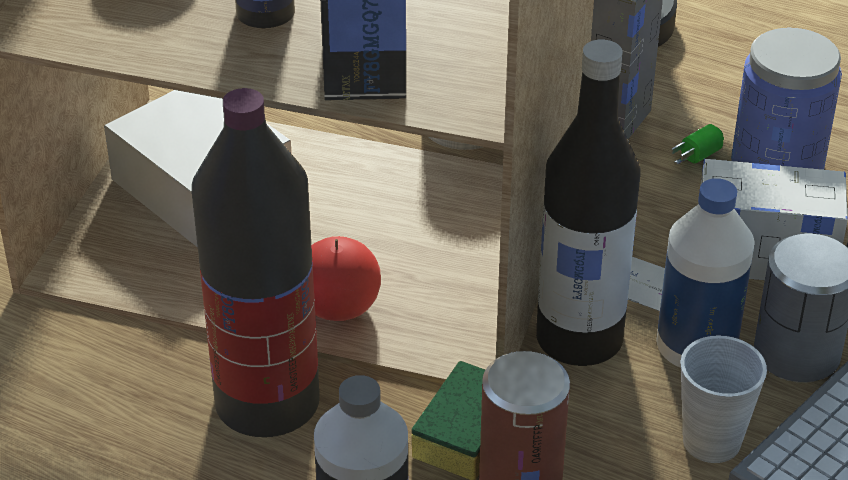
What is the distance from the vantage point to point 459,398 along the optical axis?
146.0cm

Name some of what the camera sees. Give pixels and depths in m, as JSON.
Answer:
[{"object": "sponge", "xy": [452, 424], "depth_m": 1.438}, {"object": "bottle", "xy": [589, 222], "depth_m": 1.431}]

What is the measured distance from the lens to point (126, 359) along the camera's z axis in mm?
1542

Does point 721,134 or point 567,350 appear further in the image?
point 721,134

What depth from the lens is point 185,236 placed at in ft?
5.408

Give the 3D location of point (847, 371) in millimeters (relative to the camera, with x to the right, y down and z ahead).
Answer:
(356, 111, 1512)

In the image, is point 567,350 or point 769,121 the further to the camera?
point 769,121

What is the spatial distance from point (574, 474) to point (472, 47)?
35.2 centimetres

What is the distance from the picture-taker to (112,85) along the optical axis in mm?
1714

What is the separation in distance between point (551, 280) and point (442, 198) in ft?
0.764

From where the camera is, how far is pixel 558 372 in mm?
1360

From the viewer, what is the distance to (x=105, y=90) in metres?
1.700

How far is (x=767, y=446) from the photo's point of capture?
1.448 m

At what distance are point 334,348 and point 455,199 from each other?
0.226 m

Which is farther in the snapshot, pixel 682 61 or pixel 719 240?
pixel 682 61

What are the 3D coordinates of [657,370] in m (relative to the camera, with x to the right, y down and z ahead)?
(0.199, 0.111, 1.533)

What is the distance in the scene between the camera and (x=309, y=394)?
1.472m

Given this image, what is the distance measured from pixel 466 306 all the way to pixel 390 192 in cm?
17.2
